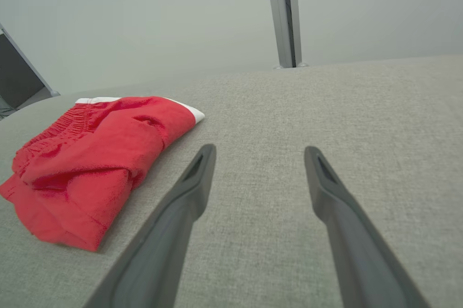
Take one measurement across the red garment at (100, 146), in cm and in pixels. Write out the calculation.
Physical size ≈ 14.6 cm
Endpoints: (31, 232), (140, 97)
Size in pixels = √((140 - 31)² + (232 - 97)²) = 174 px
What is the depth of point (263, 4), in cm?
55.0
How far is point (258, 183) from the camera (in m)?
0.177
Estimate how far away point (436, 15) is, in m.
0.491
